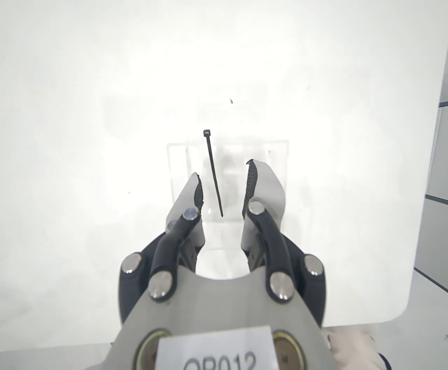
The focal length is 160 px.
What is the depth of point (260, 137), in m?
0.16
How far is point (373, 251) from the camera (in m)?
0.18
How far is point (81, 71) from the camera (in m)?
0.14
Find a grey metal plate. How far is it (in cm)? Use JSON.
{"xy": [224, 315], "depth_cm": 5.1}
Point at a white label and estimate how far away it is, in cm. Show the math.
Location: (213, 347)
Edges: (157, 347), (274, 347)
Size in the image = 274 − 157 = 117 px
Actual size ≈ 3.3 cm
Depth = focal length × actual size ÷ size in the image = 160 × 3.3 ÷ 117 = 4.5 cm
